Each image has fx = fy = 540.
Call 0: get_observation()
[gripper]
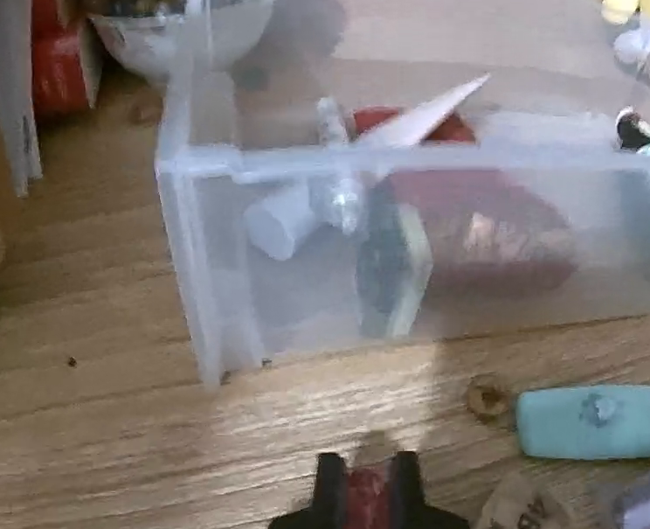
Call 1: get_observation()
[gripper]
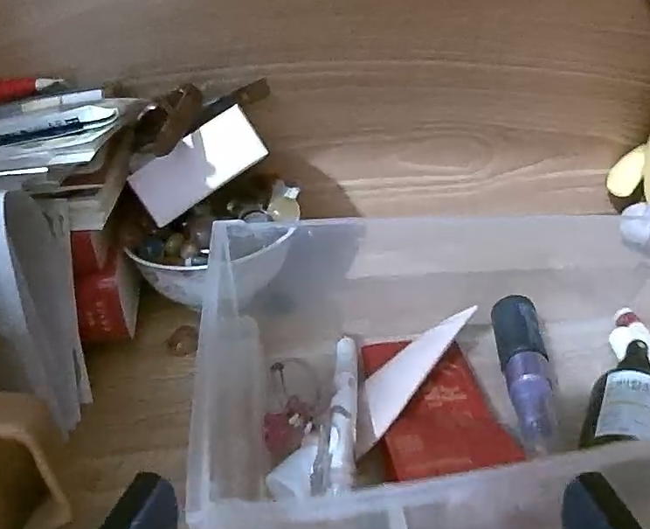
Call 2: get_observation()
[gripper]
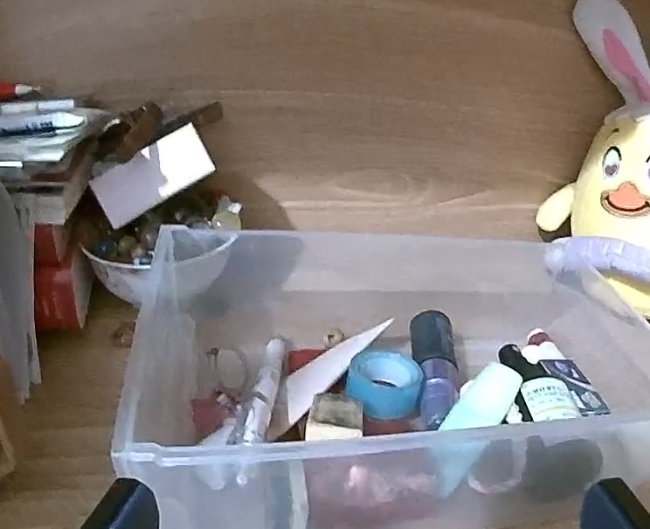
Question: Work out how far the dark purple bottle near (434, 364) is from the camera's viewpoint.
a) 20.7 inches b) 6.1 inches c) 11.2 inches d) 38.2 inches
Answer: c

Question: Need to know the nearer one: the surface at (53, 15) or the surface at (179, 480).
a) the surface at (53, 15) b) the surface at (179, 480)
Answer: b

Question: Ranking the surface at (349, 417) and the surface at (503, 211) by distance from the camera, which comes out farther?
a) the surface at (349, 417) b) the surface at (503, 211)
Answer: b

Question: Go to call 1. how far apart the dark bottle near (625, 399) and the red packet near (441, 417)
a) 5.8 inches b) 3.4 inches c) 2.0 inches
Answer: b

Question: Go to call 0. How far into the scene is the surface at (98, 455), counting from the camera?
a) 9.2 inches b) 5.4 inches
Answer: b

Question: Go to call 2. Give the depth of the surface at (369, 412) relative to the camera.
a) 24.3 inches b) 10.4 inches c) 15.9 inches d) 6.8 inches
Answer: b

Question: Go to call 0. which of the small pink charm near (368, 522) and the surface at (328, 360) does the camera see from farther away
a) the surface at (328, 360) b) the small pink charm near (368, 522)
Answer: a

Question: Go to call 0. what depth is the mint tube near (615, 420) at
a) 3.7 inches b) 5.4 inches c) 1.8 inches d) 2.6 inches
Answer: b

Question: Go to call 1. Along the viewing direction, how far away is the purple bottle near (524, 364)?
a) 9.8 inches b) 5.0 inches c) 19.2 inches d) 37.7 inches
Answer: a

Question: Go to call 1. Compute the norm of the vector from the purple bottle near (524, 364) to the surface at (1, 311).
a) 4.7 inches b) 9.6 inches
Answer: b

